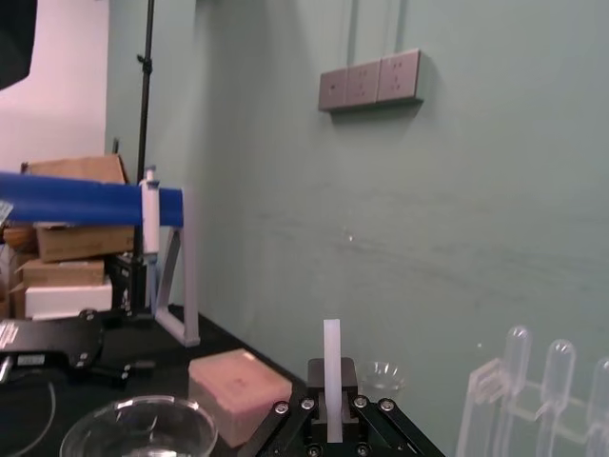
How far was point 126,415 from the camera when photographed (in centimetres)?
28.2

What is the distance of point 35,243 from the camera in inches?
77.45

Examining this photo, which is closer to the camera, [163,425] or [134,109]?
[163,425]

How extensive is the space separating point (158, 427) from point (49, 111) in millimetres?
2611

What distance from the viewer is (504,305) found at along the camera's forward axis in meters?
0.61

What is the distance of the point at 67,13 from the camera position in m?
2.23

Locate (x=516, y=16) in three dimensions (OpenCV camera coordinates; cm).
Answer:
(33.6, -35.3, 60.1)

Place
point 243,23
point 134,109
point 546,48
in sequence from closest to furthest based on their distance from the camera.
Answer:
1. point 546,48
2. point 243,23
3. point 134,109

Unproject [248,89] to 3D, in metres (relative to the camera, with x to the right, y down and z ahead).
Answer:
(-0.186, -0.452, 1.167)

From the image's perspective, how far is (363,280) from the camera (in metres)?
0.84

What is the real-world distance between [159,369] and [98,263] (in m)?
1.30

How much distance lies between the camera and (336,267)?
89.6 centimetres

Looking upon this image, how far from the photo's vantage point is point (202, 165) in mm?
1398

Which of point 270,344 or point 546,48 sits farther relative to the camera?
point 270,344

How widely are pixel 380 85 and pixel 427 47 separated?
0.11m

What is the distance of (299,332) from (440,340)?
409 mm

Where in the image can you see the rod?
[332, 366]

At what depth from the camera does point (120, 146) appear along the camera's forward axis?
220.7cm
